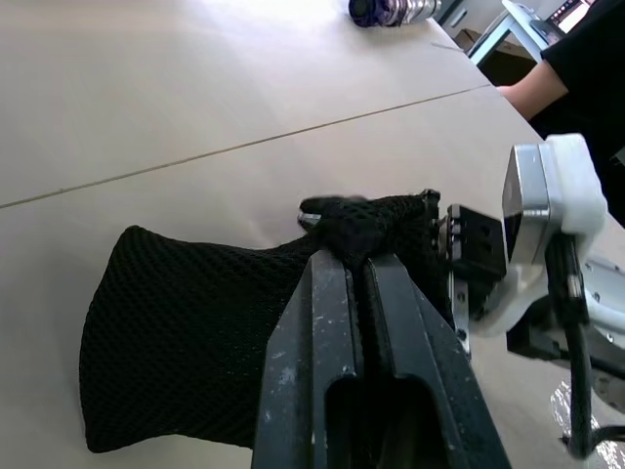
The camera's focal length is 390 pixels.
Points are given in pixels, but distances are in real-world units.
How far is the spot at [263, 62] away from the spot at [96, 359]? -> ~0.28m
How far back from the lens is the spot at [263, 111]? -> ~0.30m
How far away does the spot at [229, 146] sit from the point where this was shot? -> ~0.26m
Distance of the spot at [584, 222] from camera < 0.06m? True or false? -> False
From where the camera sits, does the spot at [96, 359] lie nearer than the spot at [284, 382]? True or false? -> False
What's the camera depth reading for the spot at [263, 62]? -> ~0.33m
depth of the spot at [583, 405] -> ~0.12m
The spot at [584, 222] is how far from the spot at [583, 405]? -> ~0.06m
